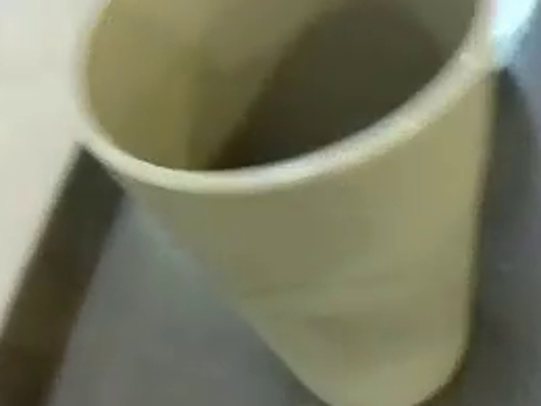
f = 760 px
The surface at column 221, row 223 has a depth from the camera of 13.7 centimeters.
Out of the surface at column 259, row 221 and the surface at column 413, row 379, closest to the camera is the surface at column 259, row 221.
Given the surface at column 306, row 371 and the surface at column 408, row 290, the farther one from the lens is the surface at column 306, row 371.
